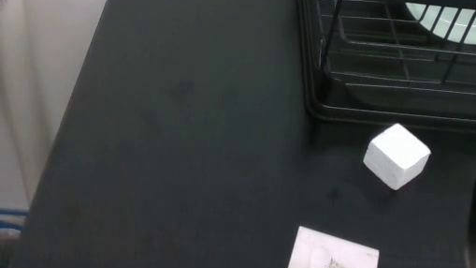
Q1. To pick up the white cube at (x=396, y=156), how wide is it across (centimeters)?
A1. 4.3 centimeters wide.

